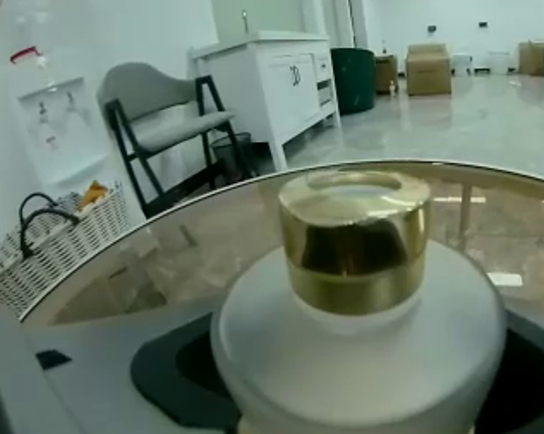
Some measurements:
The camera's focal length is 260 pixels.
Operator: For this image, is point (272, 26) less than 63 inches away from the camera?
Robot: no
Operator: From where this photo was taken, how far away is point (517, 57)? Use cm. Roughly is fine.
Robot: roughly 285 centimetres
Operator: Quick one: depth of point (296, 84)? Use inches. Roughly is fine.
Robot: roughly 61 inches
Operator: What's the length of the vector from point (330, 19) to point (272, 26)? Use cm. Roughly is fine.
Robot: roughly 148 centimetres
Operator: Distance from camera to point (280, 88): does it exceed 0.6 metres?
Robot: yes
